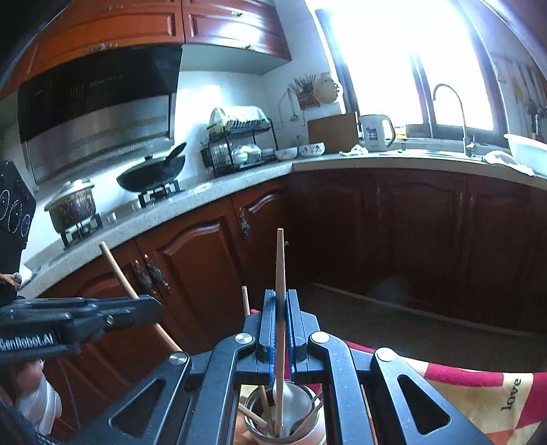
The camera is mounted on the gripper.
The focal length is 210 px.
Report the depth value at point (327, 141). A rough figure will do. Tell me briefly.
Roughly 1.31 meters.
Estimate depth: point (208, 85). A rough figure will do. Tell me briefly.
About 1.10 meters from the camera.
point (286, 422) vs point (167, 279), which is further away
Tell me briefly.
Point (167, 279), by depth.
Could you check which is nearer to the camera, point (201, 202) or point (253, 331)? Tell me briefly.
That would be point (253, 331).
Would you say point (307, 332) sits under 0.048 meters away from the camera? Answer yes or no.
No
